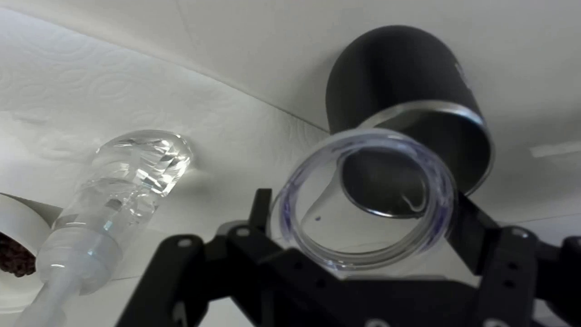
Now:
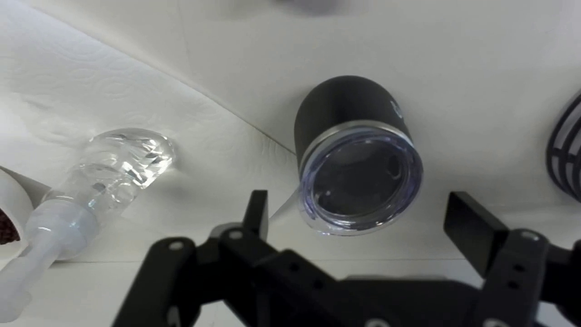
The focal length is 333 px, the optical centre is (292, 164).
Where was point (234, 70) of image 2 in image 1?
[245, 43]
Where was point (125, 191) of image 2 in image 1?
[145, 203]
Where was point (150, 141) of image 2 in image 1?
[162, 143]
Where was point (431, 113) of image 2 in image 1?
[487, 58]
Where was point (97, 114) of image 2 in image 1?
[98, 120]
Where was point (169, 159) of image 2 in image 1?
[186, 159]
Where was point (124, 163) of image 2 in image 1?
[138, 171]
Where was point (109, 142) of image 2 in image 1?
[118, 151]
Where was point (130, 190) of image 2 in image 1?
[150, 201]
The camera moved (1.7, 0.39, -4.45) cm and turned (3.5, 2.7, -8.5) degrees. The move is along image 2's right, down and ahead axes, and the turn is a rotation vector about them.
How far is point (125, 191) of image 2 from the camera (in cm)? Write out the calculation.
In image 1: (145, 203)
Lens distortion: small
With the camera's turn undone = (145, 203) rotated by (-3.5, -2.7, 8.5) degrees = (119, 201)
Disparity in y = 201 - 191 = 10 px
Pixels from centre = 201 - 164 = 37 px
Depth = (focal length * move down - pixels from centre * move ahead) / disparity = (333 * 0.39 - 37 * (-4.45)) / 10 = (129.87 - (-164.65)) / 10 = 294.52 / 10 = 29.5 cm
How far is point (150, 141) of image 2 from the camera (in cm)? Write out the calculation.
In image 1: (162, 143)
Lens distortion: small
With the camera's turn undone = (162, 143) rotated by (-3.5, -2.7, 8.5) degrees = (147, 143)
Disparity in x = 147 - 150 = -3 px, too small to triangulate
Depth by eye ~ 32.4 cm
